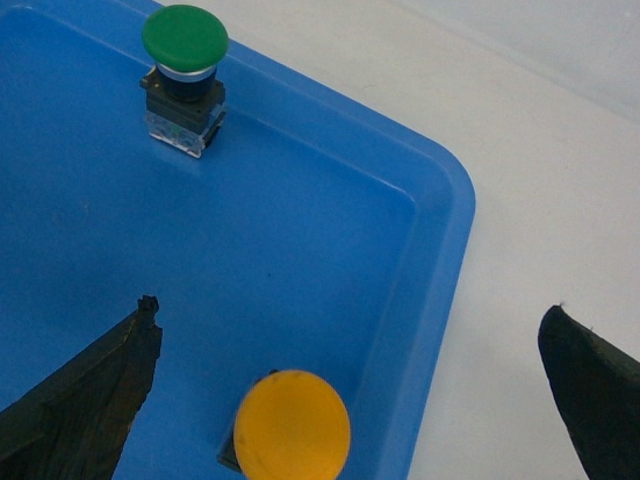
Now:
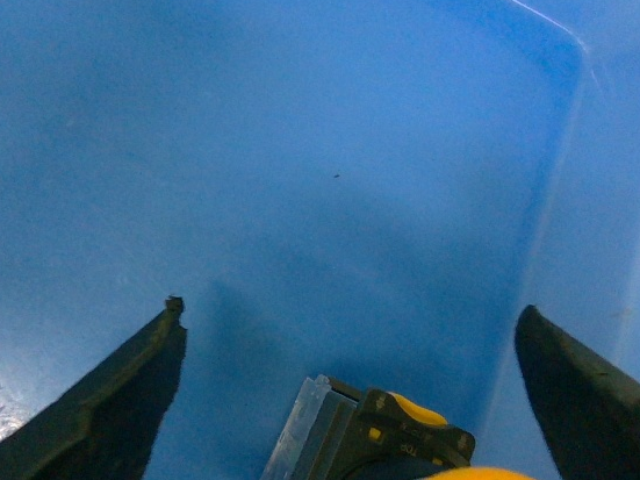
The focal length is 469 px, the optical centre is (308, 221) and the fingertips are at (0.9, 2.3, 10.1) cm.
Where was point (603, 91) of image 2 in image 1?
[421, 228]
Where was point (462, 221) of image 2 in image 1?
[343, 296]
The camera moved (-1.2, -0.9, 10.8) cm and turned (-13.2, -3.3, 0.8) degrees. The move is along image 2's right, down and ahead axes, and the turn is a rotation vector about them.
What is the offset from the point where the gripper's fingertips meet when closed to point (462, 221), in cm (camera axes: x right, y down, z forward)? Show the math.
Same point in image 1: (343, 296)
Lens distortion: small
With the camera's turn undone = (343, 296) rotated by (13.2, 3.3, -0.8) degrees = (370, 187)
Shift in x = 370 - 462 = -92 px
Pixels from centre = 370 - 308 = 62 px
Depth = (focal length · move right - pixels from centre · move ahead) / shift = (469 · (-1.2) - 62 · 10.8) / (-92) = (-562.8 - 669.6) / (-92) = -1232.4 / (-92) = 13.4 cm
Right of the camera = (x - centre x) · depth / focal length = (462 - 308) · 13.4 / 469 = 4.4 cm
Down from the camera = (y - centre y) · depth / focal length = (221 - 221) · 13.4 / 469 = 0.0 cm
From the fingertips = (right, down, depth) - fingertips = (4.4, 0.0, 13.4) - (0.9, 2.3, 10.1) = (3.5, -2.3, 3.3) cm
Between the fingers? no
